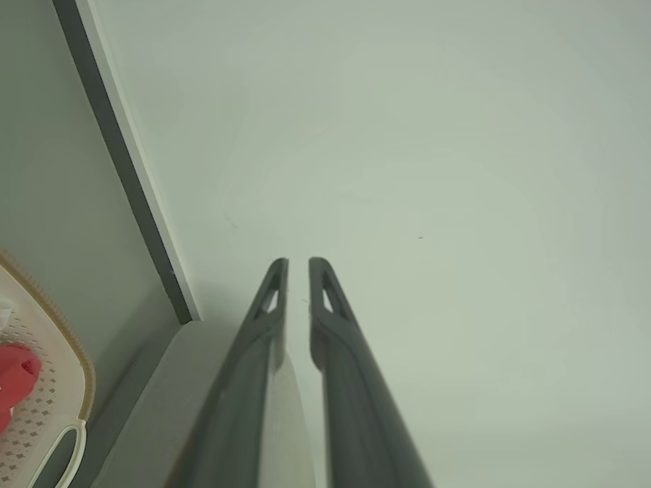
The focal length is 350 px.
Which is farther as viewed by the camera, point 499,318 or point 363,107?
point 499,318

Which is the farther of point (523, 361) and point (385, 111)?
point (523, 361)

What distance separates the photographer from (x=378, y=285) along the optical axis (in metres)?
0.746

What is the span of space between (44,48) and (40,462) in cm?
60.9

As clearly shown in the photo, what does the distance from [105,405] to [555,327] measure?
916 millimetres

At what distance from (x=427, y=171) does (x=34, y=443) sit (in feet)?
2.310

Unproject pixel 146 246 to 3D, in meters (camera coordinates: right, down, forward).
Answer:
(-0.397, 0.006, 0.729)

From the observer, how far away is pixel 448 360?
83.9cm

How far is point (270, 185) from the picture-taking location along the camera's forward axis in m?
0.633

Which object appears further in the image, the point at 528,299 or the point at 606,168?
the point at 528,299

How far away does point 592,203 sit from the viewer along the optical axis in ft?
2.081

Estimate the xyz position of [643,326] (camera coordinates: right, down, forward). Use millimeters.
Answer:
(630, 163, 688)

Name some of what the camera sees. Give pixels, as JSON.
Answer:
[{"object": "basket", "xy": [54, 326]}]

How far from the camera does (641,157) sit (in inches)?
23.20

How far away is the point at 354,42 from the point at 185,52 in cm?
26.1

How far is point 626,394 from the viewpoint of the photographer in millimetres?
785

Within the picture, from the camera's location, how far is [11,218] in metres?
0.447

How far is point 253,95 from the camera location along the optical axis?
555 mm
